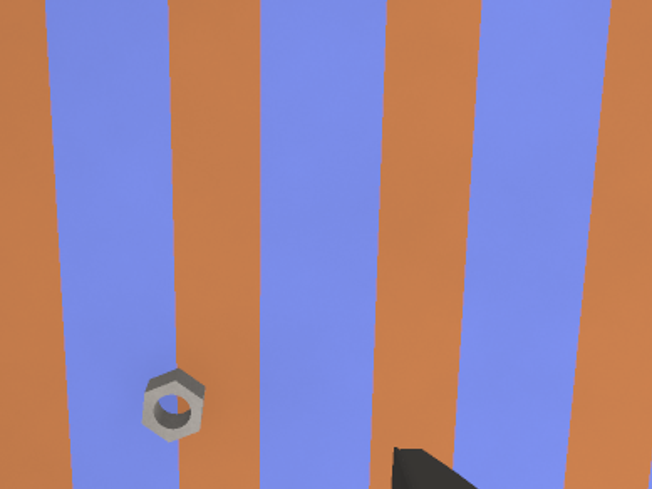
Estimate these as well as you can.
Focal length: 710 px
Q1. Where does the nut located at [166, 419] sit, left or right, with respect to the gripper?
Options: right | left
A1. left

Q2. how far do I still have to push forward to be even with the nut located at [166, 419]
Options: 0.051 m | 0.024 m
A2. 0.051 m

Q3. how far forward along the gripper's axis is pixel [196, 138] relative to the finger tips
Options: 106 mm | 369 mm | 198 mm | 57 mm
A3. 57 mm

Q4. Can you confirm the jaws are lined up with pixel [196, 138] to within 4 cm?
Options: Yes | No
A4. No

